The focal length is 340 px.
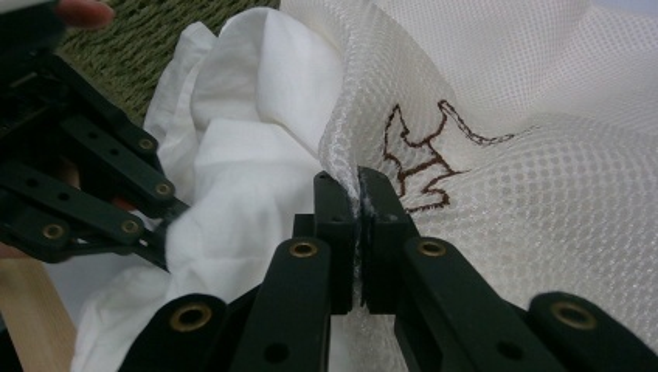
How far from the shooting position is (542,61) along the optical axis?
0.230 metres

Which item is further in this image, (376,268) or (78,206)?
(78,206)

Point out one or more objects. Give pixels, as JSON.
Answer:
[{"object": "mesh bag", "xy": [503, 155]}]

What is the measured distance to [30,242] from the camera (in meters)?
0.109

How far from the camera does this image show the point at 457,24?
24.3 cm

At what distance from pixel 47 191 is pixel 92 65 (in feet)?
0.548

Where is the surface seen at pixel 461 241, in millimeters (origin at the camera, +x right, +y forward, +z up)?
(51, 130, -21)

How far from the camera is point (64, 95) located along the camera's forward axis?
12.8 cm

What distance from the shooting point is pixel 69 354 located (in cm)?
25.5

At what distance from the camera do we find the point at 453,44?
243 millimetres

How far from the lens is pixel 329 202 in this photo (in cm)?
8.5

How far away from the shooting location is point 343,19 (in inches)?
5.66

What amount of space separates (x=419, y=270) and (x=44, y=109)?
0.141 m

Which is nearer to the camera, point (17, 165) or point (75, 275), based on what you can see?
point (17, 165)

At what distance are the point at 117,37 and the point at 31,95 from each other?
0.149 meters

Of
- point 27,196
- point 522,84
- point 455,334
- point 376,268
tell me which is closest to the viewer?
point 455,334

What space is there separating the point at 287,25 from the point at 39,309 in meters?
0.309

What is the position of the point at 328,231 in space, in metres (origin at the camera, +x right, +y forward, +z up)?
(0.000, 0.077, -0.011)
